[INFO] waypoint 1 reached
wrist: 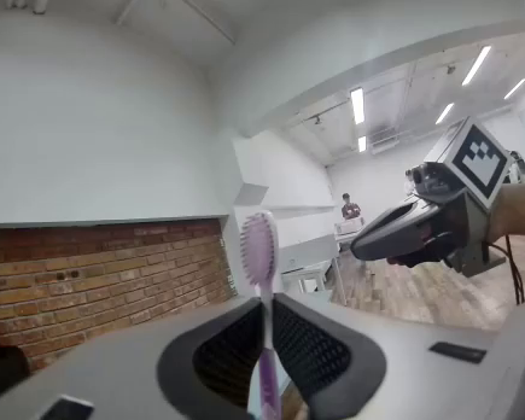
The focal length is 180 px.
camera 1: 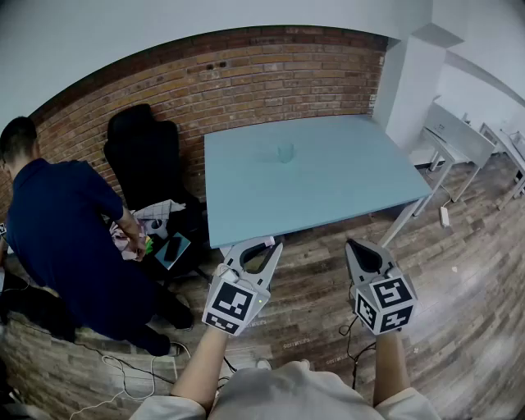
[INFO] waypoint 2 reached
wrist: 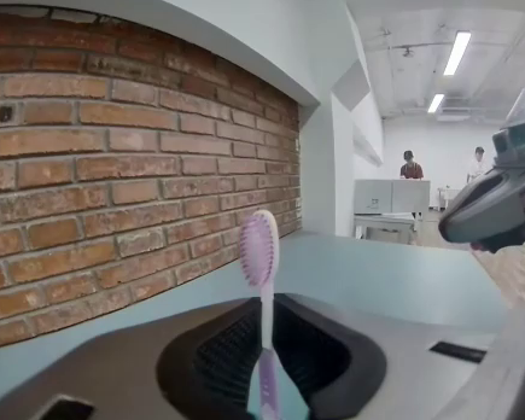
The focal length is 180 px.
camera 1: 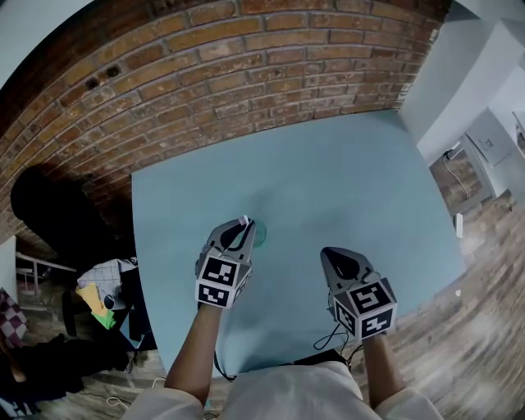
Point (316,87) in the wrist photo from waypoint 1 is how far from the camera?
118 centimeters
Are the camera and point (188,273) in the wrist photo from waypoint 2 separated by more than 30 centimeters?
yes
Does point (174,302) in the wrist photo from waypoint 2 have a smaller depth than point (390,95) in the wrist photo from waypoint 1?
yes
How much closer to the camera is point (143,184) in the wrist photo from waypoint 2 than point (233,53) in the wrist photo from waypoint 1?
117 centimeters
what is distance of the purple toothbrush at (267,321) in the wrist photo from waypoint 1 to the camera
10 centimeters
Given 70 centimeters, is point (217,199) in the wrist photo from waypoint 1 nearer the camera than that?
no
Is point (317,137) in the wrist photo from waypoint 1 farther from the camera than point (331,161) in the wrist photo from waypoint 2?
yes
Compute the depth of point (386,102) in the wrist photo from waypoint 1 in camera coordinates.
278 centimeters
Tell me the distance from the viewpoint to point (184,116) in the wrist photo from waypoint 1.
134 centimeters
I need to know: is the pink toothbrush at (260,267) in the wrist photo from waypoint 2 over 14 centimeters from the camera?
no
